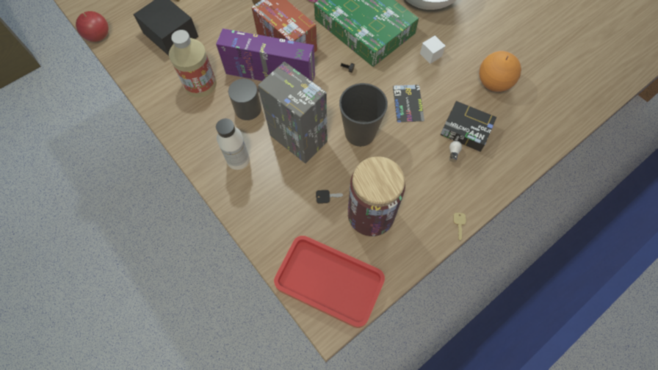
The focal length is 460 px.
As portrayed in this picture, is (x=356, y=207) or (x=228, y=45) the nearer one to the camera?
(x=356, y=207)

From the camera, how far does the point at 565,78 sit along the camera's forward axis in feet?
3.102

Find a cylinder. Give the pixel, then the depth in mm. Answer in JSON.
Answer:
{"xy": [244, 99], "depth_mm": 855}

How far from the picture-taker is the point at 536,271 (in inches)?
49.03

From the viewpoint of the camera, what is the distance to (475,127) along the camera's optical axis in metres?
0.867

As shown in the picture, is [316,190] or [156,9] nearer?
[316,190]

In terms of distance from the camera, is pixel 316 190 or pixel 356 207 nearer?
pixel 356 207

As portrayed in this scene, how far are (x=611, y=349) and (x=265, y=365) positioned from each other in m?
1.058

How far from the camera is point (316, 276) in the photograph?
0.780 metres

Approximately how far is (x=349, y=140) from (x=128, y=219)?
1.051m

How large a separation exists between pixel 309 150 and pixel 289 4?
1.030ft

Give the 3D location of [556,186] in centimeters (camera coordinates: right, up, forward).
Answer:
(80.5, -0.4, 164.6)

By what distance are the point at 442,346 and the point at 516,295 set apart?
0.397 meters

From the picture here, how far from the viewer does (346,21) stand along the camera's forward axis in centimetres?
95.0

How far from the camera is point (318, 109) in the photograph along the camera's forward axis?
0.757 m

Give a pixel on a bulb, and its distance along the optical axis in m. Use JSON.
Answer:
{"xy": [454, 150], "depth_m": 0.858}

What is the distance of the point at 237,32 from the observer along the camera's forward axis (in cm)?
88.3

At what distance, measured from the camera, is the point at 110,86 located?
1.833 m

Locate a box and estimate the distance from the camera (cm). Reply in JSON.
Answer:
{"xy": [294, 111], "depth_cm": 72.6}

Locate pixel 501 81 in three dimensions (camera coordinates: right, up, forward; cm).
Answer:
(32.7, 19.6, 88.2)
